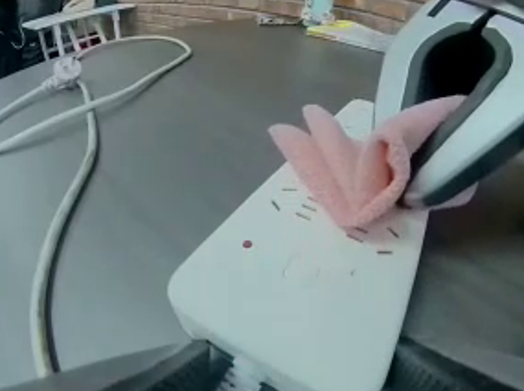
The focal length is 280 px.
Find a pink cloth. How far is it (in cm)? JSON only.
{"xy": [348, 169], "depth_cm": 12.9}
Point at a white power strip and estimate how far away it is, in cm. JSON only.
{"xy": [304, 285], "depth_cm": 10.2}
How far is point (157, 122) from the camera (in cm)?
23.9
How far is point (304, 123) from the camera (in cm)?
25.7
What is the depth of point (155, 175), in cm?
18.3
